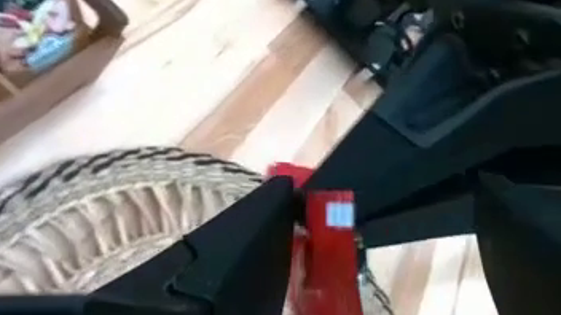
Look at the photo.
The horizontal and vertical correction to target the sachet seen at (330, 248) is 0.5 in left and 0.1 in down.
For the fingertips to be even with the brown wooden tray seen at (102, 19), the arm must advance 9.0 in.
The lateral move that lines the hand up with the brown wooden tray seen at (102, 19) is 6.4 in left.
